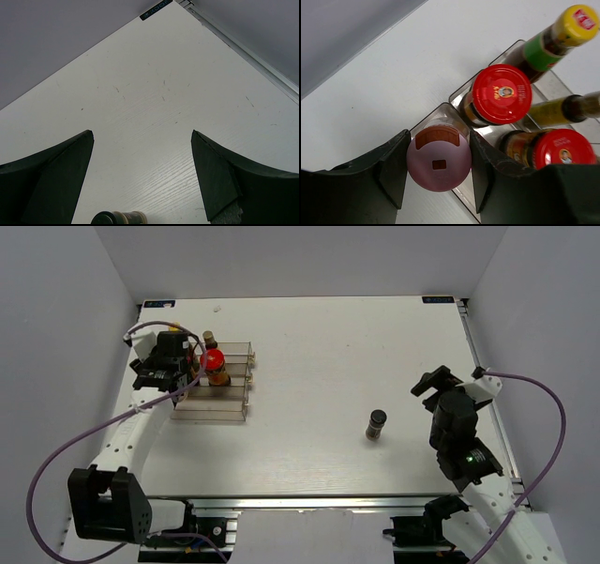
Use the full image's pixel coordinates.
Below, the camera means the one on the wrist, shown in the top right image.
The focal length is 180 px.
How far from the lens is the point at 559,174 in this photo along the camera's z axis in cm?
3.2

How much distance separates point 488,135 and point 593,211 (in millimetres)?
302

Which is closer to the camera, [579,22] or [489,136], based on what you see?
[579,22]

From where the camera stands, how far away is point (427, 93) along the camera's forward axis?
32.8cm

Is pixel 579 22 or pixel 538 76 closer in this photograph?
pixel 579 22

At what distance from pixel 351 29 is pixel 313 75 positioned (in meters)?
0.111

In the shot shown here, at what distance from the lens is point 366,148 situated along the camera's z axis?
0.311 m

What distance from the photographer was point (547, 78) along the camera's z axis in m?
0.302

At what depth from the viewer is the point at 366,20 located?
32.9 centimetres

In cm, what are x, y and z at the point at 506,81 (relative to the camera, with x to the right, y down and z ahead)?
(6.4, -3.5, 19.7)

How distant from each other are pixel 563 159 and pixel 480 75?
0.123m

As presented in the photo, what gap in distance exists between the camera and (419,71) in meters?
0.332

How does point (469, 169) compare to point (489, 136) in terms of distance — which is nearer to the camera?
point (469, 169)

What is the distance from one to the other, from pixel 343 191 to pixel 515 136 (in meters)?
0.262

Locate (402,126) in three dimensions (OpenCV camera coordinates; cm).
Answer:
(-7.8, 2.2, 31.9)

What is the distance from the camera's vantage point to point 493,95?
0.194 m

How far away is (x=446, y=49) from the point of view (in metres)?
0.340
